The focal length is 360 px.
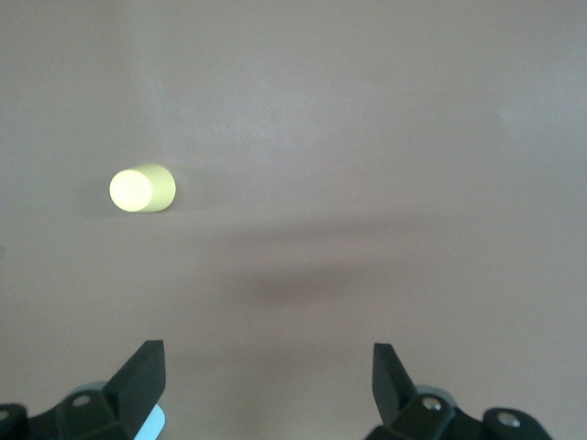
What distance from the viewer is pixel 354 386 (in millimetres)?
619

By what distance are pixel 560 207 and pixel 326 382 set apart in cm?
49.5

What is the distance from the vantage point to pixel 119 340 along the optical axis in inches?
23.23

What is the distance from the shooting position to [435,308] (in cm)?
60.3

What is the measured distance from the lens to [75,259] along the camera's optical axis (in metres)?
0.567

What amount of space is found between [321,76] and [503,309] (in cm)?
49.5

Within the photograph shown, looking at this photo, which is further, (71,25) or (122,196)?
(71,25)

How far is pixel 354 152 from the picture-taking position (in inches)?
22.04

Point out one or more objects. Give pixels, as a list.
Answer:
- light blue cup (151, 423)

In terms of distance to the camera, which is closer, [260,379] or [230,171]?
[230,171]

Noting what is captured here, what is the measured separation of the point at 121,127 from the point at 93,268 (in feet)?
0.753

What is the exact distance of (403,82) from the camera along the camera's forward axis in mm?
547

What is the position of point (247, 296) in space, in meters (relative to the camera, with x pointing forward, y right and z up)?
(0.588, -0.081, -0.124)

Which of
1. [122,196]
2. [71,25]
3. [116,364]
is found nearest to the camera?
[122,196]

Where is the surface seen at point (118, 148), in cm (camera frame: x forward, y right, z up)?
(54.4, -27.3, 11.3)

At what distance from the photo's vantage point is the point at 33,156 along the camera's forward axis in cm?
54.0

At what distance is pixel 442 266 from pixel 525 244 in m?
0.145

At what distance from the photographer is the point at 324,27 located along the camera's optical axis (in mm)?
531
